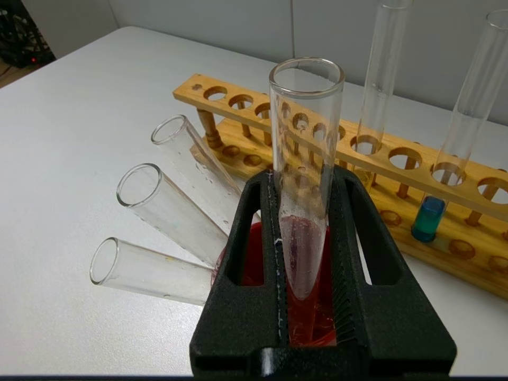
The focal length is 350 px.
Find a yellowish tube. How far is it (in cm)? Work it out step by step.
Location: (380, 80)
Opposite edges: (367, 73), (395, 78)
Span in pixels = sqrt((395 - 367)**2 + (78 - 73)**2) = 28 px
Physical span ~ 1.6 cm
Depth = focal length * physical span / span in pixels = 350 * 1.6 / 28 = 20.0 cm
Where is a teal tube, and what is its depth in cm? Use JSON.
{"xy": [466, 105], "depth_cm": 17.8}
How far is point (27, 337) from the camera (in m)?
0.264
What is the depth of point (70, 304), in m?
0.281
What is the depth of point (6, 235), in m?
0.335
